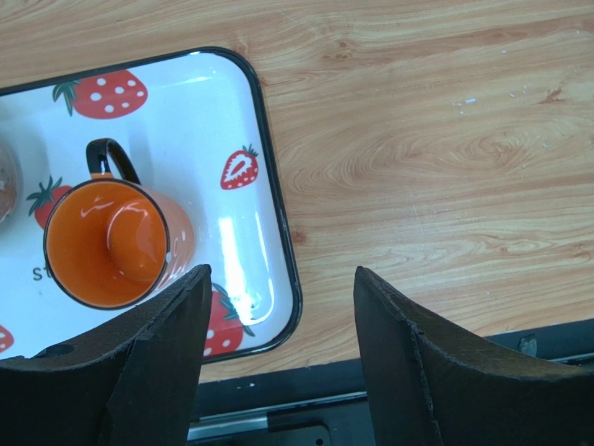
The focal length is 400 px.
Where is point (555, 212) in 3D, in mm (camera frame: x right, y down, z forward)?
(233, -10, 367)

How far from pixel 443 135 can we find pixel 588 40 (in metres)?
0.158

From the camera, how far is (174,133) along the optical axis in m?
0.354

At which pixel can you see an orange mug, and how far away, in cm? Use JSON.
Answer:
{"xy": [106, 244], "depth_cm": 34.2}

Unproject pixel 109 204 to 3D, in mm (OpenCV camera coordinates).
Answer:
(-152, -15, 319)

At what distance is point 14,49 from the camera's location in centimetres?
35.5

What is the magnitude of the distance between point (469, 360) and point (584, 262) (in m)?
0.378

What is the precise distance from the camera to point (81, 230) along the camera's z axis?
0.304m

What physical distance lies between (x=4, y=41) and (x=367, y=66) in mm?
331

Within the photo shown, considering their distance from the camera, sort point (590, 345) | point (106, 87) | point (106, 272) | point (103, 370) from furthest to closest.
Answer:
point (590, 345) > point (106, 87) > point (106, 272) > point (103, 370)

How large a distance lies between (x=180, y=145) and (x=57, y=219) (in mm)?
123

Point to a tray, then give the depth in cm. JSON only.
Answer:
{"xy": [255, 113], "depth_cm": 35.1}

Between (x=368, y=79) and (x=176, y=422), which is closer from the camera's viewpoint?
(x=176, y=422)

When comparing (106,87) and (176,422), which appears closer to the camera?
(176,422)

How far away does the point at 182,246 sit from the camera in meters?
0.306

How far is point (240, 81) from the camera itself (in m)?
0.348

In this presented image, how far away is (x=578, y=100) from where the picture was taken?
368mm

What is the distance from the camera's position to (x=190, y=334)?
4.40 inches

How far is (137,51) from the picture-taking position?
358 mm
